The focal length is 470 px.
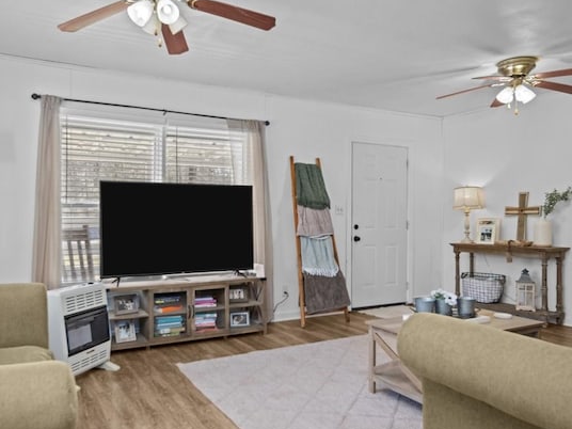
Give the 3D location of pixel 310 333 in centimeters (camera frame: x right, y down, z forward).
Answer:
(24, 119, 470)

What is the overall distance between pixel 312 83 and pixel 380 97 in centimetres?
103

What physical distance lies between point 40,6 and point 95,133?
141 centimetres

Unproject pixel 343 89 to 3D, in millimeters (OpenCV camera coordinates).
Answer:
(605, -1338, 5038)

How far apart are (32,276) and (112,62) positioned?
1.96 meters

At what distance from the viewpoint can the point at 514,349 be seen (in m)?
1.34

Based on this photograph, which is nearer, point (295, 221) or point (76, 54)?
point (76, 54)

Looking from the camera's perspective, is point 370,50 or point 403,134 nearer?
point 370,50

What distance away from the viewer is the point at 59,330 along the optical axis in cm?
322

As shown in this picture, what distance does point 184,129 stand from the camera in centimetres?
465

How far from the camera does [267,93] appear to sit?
5.13 meters

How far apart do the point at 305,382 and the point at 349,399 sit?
0.40 m

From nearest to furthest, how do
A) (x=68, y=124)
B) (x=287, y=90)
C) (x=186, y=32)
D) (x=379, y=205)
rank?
1. (x=186, y=32)
2. (x=68, y=124)
3. (x=287, y=90)
4. (x=379, y=205)

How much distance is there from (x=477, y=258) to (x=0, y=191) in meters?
5.32

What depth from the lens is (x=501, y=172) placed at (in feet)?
19.1

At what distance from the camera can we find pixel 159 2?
2.35 m

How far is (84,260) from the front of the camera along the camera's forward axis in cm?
413

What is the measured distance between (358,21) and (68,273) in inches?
124

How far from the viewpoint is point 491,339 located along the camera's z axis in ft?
4.64

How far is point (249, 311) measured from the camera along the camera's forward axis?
4752mm

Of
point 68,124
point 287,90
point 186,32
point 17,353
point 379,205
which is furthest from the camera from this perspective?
point 379,205

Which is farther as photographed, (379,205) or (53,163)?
(379,205)

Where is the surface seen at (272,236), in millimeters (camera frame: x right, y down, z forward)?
(-150, 240, 5155)
